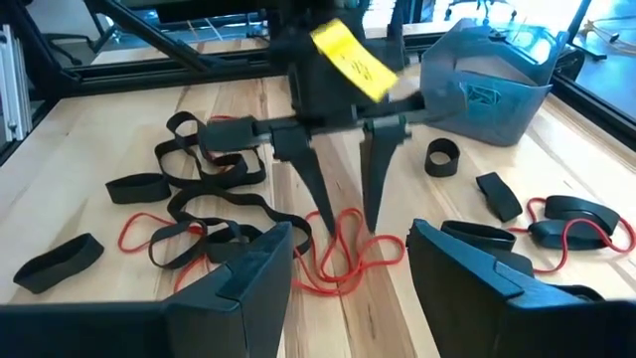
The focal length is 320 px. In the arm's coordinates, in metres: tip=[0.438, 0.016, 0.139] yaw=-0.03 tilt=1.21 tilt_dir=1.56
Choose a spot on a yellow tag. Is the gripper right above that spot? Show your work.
Yellow tag: pixel (374, 79)
Spot straight below the gripper: below the picture
Gap right in the picture ≈ 0.015 m
Gap up in the picture ≈ 0.089 m
Picture right, in the arm's axes = (cos(yaw), sin(yaw)) = (cos(-0.03), sin(-0.03)) = (1.000, -0.030)
Picture up, in the arm's axes = (-sin(yaw), cos(yaw)) = (0.030, 1.000)
Move = gap right · picture right + gap up · picture up = 0.015 · (1.000, -0.030) + 0.089 · (0.030, 1.000) = (0.018, 0.089) m
Target = tip + move = (0.438, 0.016) + (0.018, 0.089) = (0.456, 0.105) m
Distance to move = √(0.018² + 0.089²) = 0.091 m
Lined up (within 0.02 m)? 0.091 ≥ 0.02, so no
